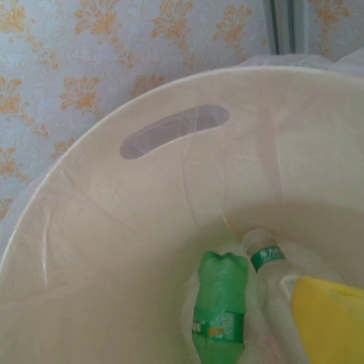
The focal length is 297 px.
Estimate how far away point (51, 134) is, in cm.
39.5
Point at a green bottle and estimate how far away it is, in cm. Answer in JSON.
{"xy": [221, 299], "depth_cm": 34.0}
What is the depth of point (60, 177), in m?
0.219
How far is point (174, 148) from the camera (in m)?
0.251
